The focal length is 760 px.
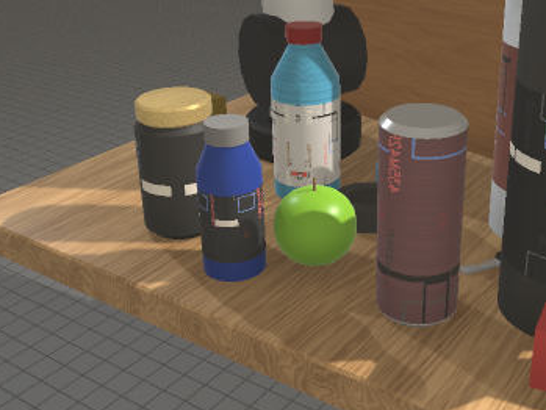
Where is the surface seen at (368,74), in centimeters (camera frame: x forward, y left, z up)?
(81.9, -10.3, 14.2)

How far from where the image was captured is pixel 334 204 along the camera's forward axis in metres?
0.532

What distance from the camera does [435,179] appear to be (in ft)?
1.427

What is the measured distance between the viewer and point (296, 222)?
20.81 inches

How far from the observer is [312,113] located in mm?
615

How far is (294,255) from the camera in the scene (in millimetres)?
539

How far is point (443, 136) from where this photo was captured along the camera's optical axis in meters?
0.424

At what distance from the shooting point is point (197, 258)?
0.575 meters

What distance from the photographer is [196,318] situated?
518mm

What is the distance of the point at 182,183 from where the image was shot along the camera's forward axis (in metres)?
0.577

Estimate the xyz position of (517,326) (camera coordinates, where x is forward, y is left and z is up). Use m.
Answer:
(0.477, -0.153, -0.076)

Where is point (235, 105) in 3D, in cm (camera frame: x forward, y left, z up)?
(89.3, 4.4, 11.6)
